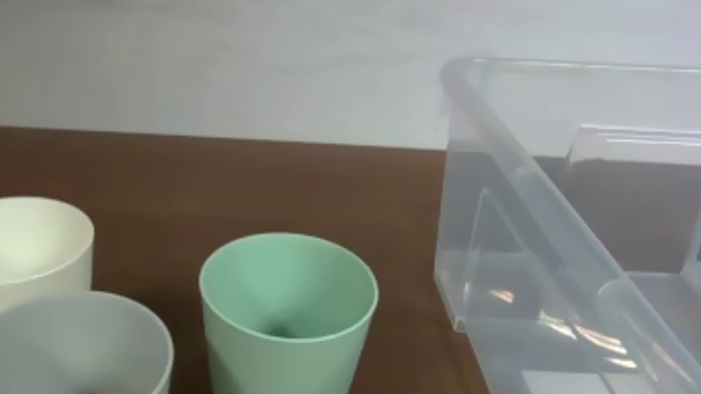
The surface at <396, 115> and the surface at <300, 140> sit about 9.1 centimeters from each other.
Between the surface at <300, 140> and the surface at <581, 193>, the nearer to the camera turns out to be the surface at <581, 193>.
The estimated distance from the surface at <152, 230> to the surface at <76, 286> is 18.3 centimeters.
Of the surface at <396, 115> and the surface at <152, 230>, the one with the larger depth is the surface at <396, 115>.
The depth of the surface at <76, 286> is 28.0 centimeters.
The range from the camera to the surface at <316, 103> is 61.4 centimeters.
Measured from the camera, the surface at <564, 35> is 61.2 centimeters away.
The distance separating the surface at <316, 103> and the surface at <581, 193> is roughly 25.0 centimeters.
